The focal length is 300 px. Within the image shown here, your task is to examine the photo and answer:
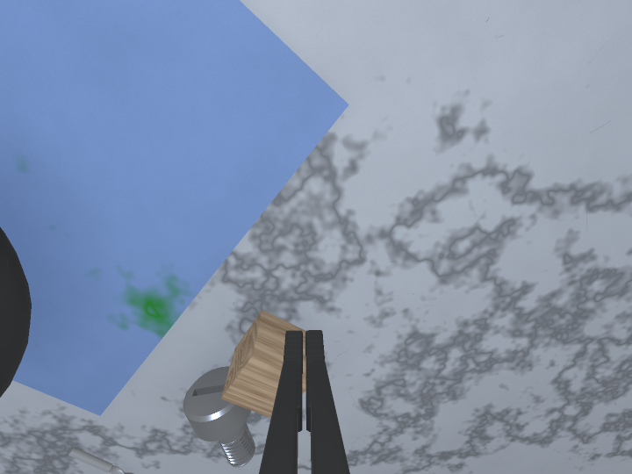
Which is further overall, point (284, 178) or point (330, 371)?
point (330, 371)

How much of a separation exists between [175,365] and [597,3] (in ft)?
0.95

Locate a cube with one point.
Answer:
(259, 364)

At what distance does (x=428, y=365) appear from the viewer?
20.8 centimetres

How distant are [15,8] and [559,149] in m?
0.25

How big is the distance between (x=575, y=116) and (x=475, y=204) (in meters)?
0.06

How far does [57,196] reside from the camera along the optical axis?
0.15m

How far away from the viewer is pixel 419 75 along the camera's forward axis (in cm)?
13.4

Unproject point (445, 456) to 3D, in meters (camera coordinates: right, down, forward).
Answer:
(0.110, 0.187, 0.252)

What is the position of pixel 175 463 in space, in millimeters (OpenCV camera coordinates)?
(-114, 183, 241)

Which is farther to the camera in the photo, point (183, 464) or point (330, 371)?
point (183, 464)

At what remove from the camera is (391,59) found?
5.15 inches

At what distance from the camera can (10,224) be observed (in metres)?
0.15

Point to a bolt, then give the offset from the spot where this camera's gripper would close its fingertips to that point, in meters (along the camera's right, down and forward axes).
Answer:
[219,417], offset (-0.050, 0.066, 0.066)

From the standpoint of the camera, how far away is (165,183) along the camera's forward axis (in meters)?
0.15

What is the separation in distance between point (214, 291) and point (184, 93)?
0.348 ft

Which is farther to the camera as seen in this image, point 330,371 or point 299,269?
point 330,371

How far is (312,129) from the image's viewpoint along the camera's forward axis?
0.458 feet

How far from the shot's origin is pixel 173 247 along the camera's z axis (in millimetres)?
161
